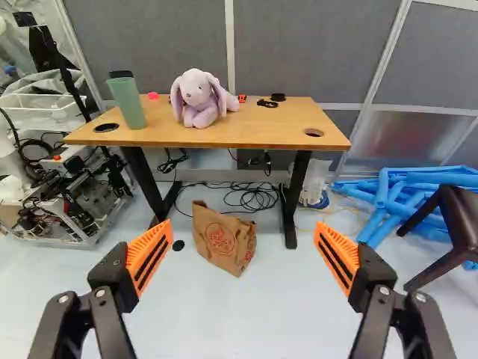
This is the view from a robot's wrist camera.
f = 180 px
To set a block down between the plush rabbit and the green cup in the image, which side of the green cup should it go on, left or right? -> right
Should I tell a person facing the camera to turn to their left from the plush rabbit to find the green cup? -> no
